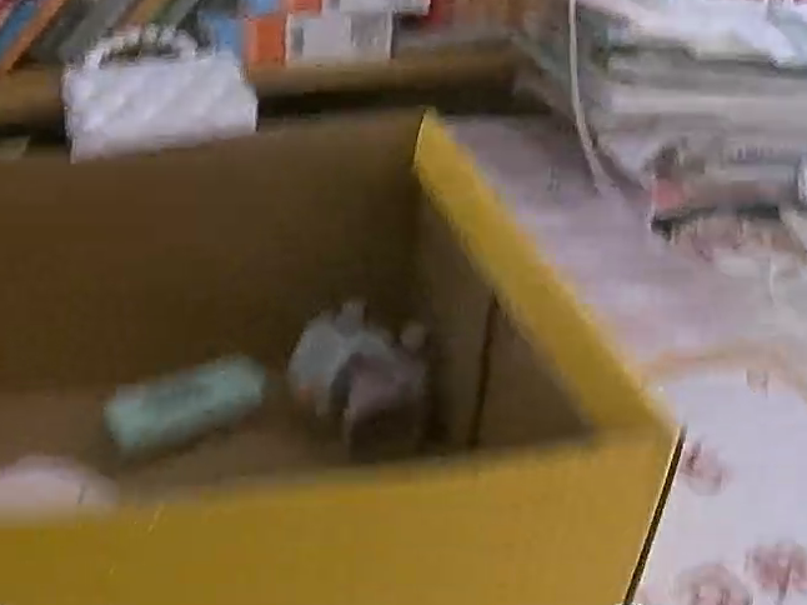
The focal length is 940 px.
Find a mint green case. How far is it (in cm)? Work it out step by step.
Location: (188, 403)
Opposite edges: (106, 431), (270, 383)
Size in the image = √((270 − 106)² + (431 − 383)²) = 171 px
Actual size ≈ 7.0 cm
Depth = focal length × actual size ÷ size in the image = 940 × 7.0 ÷ 171 = 38.5 cm
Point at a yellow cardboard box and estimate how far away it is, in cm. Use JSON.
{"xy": [150, 603], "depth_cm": 19.6}
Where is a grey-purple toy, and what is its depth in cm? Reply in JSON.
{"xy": [362, 378], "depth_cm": 35.7}
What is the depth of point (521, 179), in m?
0.61
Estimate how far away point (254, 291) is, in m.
0.39
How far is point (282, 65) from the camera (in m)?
0.68
